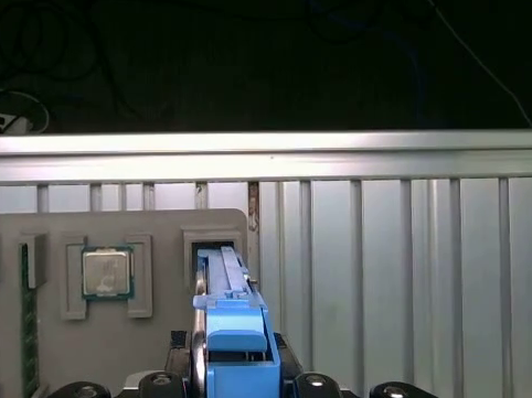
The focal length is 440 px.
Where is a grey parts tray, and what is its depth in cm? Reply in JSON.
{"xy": [38, 337], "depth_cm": 31.7}
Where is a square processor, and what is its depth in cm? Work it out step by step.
Position in the image: (107, 266)
Edge pixels: (107, 247), (107, 298)
Apparent size = 298 - 247 = 51 px
Actual size: about 3.6 cm
Distance from the camera = focal length * actual size / apparent size = 440 * 3.6 / 51 = 31.1 cm
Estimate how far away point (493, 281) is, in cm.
34.1
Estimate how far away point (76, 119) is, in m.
1.153
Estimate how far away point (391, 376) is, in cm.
33.7
